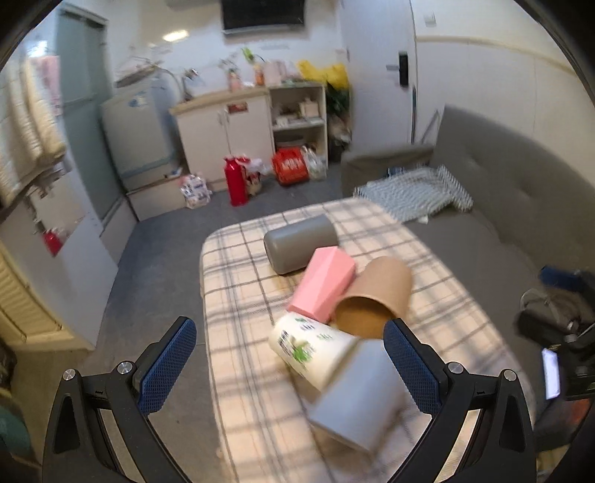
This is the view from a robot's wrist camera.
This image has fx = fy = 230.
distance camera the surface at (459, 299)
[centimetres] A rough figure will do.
Depth: 28 centimetres.
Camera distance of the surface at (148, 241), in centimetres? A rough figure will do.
Close to 141 centimetres.
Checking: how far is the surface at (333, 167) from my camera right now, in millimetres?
The surface at (333, 167) sits about 2038 millimetres away.
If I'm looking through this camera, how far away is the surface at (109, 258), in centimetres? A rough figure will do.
Its depth is about 112 centimetres.
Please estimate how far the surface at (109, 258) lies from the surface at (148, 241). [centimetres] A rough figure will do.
Somewhere around 35 centimetres.
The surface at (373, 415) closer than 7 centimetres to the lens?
no
